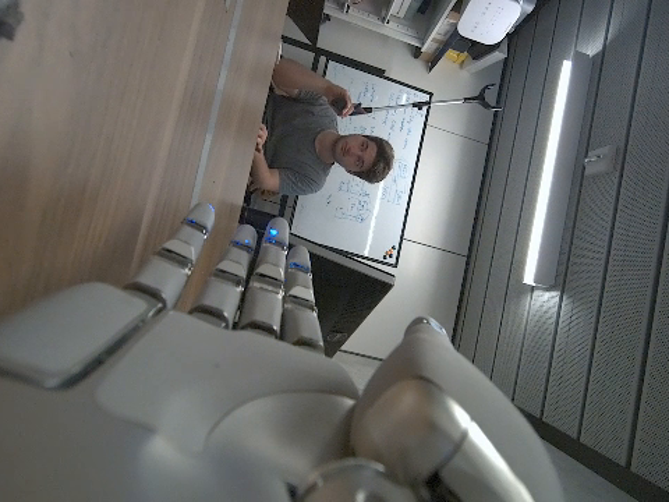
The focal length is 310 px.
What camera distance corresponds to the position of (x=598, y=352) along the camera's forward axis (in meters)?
1.32

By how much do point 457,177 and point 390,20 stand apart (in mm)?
1113

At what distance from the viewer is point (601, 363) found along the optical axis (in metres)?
1.30

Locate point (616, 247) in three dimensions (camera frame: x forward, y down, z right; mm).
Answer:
(1357, -12, 1178)

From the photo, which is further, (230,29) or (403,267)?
(403,267)

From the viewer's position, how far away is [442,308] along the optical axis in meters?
2.27

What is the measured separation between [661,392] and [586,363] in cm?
25.9

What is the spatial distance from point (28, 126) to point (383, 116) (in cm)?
214.9

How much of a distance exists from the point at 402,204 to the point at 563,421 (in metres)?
1.31

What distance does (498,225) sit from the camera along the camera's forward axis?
6.843 feet

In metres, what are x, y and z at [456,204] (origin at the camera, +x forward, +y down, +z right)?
(2.311, -0.313, 0.883)

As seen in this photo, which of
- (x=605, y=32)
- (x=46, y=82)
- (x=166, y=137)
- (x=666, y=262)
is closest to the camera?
(x=46, y=82)

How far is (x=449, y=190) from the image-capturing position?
2.31m

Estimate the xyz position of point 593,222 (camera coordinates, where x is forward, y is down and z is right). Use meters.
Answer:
(1.484, -0.120, 1.183)

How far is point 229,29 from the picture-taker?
0.866 ft

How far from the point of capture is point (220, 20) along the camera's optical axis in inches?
9.49

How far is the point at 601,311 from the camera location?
1.35 metres

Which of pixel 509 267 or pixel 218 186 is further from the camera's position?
pixel 509 267

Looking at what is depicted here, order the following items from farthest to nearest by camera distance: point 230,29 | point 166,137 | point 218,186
point 218,186
point 230,29
point 166,137

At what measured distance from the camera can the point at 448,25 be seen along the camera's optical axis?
2.08m

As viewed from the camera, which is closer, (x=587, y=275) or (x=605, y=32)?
(x=587, y=275)

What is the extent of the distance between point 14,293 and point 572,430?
5.926 feet

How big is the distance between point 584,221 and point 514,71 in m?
1.31
